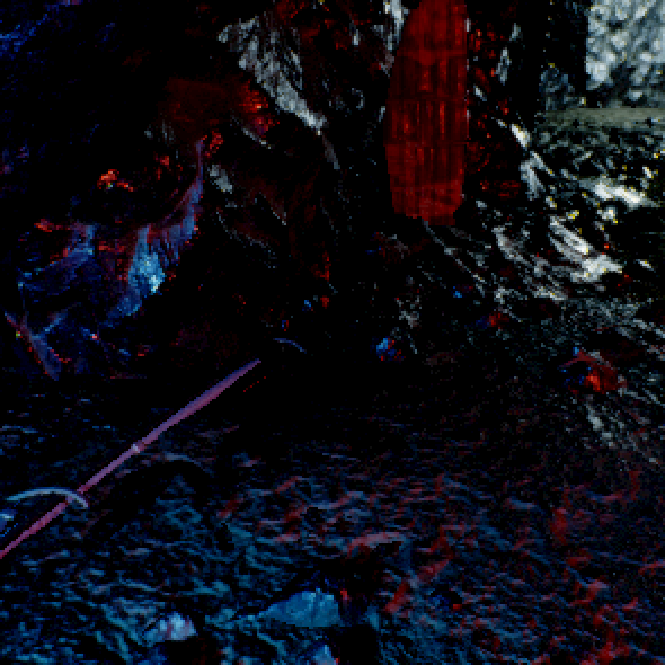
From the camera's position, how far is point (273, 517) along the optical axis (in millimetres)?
2267

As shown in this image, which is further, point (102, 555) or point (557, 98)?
point (557, 98)

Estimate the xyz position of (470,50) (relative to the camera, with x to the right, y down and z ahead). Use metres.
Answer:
(1.04, -2.13, 5.27)

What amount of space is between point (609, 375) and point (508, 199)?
9.15ft

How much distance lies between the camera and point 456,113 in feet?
16.0

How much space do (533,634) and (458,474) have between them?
724 millimetres

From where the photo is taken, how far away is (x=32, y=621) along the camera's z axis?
1.90 meters

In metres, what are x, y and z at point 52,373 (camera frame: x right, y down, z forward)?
(-1.15, 0.16, 3.06)

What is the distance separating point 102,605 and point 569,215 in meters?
4.83

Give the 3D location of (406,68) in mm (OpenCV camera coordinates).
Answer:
(513, -1793, 4766)

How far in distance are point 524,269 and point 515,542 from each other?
2705 mm

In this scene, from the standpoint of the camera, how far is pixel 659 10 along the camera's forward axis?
38.7ft

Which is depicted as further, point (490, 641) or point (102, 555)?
point (102, 555)

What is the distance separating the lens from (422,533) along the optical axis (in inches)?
84.9

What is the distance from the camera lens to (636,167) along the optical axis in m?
8.58

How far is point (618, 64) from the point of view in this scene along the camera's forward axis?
38.5 ft

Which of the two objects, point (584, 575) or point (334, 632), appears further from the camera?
point (584, 575)

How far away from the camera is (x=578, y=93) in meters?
12.0

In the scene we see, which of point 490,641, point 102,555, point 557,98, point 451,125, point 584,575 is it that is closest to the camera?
point 490,641

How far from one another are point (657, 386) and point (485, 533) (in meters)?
1.29

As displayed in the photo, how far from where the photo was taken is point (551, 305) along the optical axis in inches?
155

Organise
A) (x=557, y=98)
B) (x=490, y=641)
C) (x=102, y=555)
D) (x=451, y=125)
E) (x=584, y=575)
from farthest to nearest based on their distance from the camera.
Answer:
(x=557, y=98) → (x=451, y=125) → (x=102, y=555) → (x=584, y=575) → (x=490, y=641)

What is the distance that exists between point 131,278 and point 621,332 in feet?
7.13
